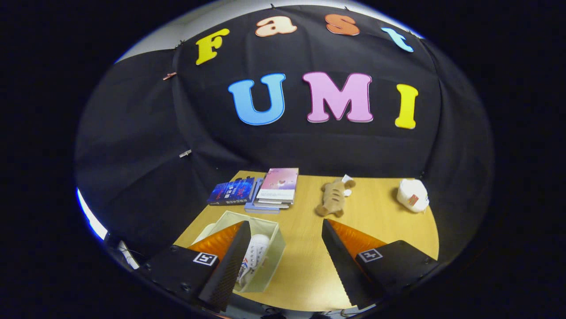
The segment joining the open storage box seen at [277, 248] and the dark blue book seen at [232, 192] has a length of 444 mm.
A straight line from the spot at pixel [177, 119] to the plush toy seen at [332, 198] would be 1172 mm long.
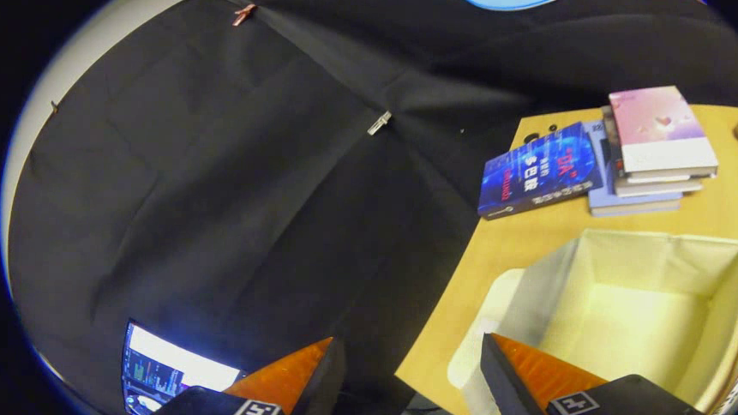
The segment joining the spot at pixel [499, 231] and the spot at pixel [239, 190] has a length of 669 mm.
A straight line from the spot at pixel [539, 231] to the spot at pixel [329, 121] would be 692 mm long.
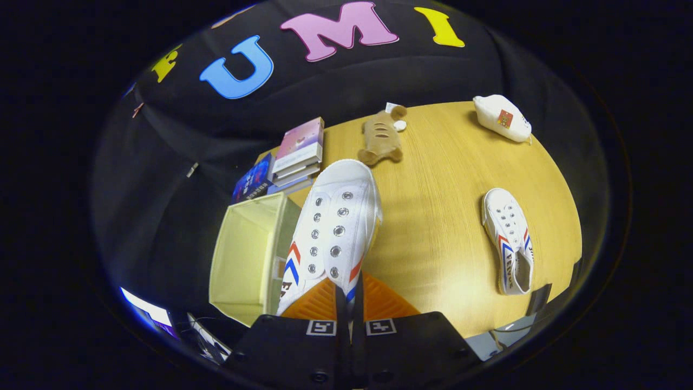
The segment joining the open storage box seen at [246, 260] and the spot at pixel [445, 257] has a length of 447 mm.
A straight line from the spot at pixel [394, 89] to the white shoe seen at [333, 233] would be 716 mm long.
